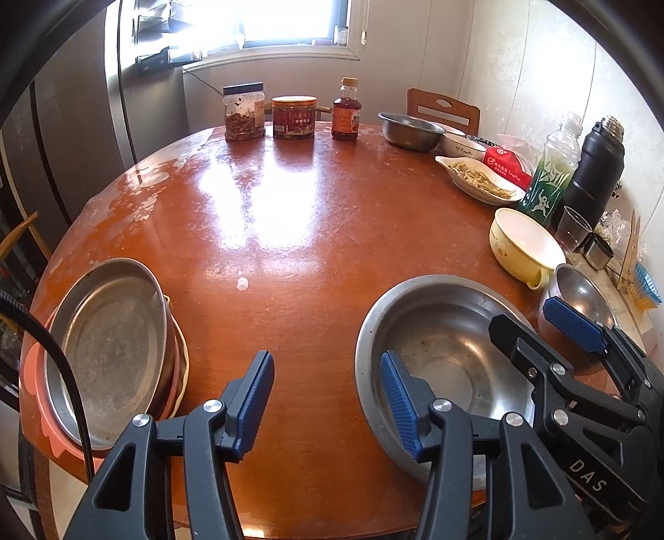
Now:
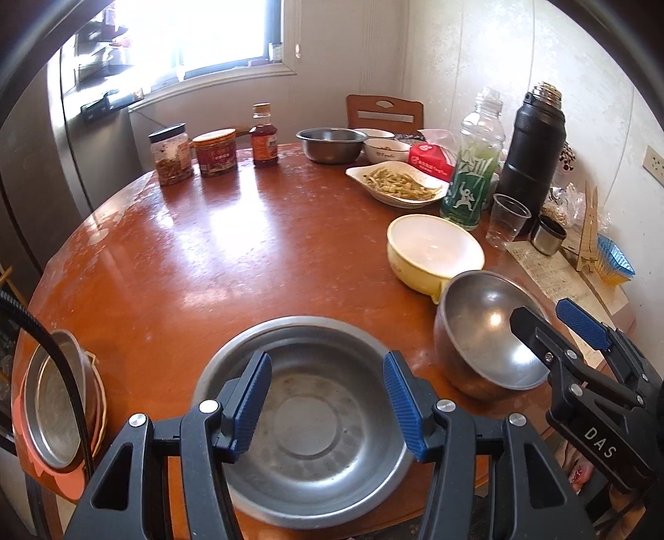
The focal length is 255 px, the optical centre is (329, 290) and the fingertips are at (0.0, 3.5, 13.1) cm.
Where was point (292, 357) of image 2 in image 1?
[432, 318]
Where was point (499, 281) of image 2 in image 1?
[585, 280]
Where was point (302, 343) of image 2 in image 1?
[446, 303]
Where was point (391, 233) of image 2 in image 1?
[498, 219]
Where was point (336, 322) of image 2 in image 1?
[481, 286]
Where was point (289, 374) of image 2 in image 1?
[427, 336]
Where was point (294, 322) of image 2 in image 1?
[444, 280]
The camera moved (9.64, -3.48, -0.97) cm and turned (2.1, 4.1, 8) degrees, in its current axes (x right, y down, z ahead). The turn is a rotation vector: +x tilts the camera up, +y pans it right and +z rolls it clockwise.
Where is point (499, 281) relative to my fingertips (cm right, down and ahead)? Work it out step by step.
Same point in image 1: (585, 280)
Lens distortion: too large to triangulate
Depth by eye ≈ 20.1 cm
Right of the camera ≈ 15.9 cm
Down from the camera ≈ -0.8 cm
From the fingertips = (right, down, depth) − fingertips = (15.9, -0.8, 20.1) − (0.0, 3.5, 13.1) = (15.9, -4.3, 7.0) cm
Is that point where the fingertips would close? no
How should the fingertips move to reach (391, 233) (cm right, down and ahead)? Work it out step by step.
Same point in image 1: (498, 219)
Lens distortion: too large to triangulate
Depth by eye ≈ 26.7 cm
Right of the camera ≈ 6.8 cm
Down from the camera ≈ -6.2 cm
From the fingertips = (right, down, depth) − fingertips = (6.8, -6.2, 26.7) − (0.0, 3.5, 13.1) = (6.8, -9.7, 13.6) cm
Is that point where the fingertips would close? no
